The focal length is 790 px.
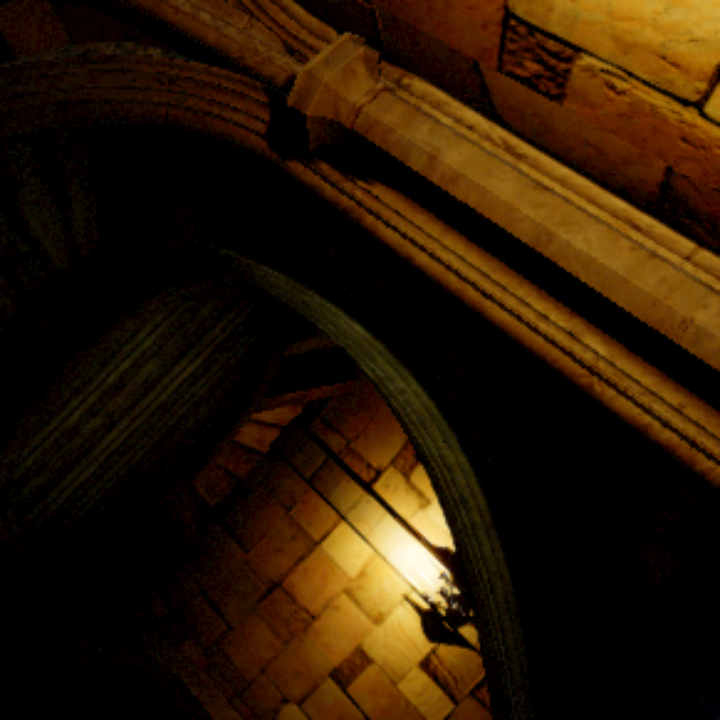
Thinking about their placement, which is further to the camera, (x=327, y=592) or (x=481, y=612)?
(x=327, y=592)

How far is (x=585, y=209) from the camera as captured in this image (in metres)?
2.91

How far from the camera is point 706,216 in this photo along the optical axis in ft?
8.84

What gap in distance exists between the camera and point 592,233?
2800mm

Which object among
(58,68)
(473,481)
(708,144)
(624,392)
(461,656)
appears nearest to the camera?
(708,144)

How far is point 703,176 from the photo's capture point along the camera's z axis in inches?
101

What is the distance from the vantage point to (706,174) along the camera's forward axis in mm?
2541

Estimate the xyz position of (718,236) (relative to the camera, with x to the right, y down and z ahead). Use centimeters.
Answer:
(106, -39, 273)

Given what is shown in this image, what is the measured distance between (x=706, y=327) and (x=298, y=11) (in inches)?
79.4

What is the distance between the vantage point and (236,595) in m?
11.0

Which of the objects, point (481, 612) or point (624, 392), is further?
point (481, 612)

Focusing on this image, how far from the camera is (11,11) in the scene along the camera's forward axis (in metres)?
3.51

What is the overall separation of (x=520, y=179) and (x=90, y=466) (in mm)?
5829

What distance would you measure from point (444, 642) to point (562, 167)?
8802 mm

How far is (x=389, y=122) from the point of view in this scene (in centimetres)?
304

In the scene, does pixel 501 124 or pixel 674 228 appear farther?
pixel 501 124

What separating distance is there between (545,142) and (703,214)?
22.5 inches

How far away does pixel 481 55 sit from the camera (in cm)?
280

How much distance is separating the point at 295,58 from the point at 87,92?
1079mm

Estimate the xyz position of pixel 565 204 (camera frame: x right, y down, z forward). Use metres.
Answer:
(0.65, -0.53, 2.85)

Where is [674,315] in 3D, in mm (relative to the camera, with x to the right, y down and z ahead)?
(912, -141, 2677)

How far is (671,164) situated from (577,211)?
327 mm

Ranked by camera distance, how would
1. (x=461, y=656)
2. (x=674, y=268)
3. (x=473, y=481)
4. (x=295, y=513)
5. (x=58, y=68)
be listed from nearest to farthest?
(x=674, y=268)
(x=58, y=68)
(x=473, y=481)
(x=461, y=656)
(x=295, y=513)
